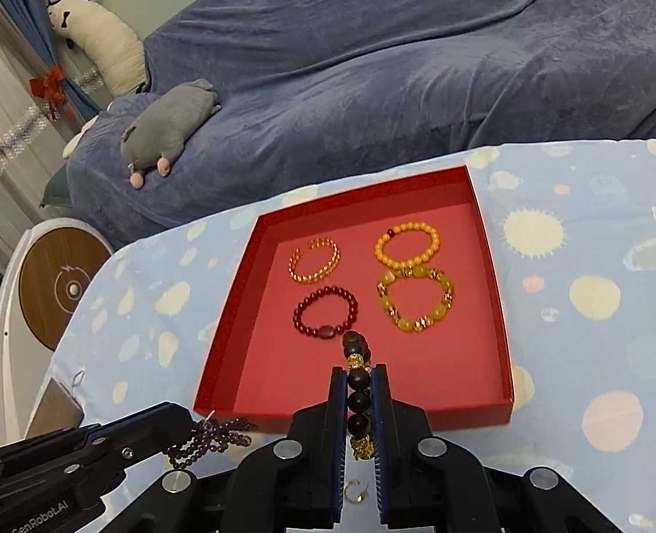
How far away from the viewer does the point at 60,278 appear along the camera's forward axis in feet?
3.27

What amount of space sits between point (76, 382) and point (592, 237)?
709 millimetres

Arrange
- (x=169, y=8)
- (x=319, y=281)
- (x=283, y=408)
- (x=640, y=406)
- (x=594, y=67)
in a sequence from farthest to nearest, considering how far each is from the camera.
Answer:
(x=169, y=8) → (x=594, y=67) → (x=319, y=281) → (x=283, y=408) → (x=640, y=406)

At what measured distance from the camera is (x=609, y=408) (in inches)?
6.97

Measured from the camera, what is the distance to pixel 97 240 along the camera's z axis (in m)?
1.17

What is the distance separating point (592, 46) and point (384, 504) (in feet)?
3.38

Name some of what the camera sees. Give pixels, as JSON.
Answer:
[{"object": "dark purple bead strand", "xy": [210, 437]}, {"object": "red tray", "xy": [498, 318]}]

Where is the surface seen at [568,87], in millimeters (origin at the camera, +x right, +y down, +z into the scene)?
(538, -427, 620)

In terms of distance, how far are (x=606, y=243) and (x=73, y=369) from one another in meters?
0.75

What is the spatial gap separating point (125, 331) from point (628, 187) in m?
0.68

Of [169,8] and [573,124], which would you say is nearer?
[573,124]

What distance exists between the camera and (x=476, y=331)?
265 mm

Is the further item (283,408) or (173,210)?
(173,210)

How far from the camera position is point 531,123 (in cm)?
70.3

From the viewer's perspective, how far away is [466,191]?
1.141ft

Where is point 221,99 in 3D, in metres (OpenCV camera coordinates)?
(-0.432, -0.663, 1.285)

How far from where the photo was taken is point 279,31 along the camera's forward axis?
3.528 feet

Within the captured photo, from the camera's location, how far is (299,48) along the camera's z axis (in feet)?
3.57
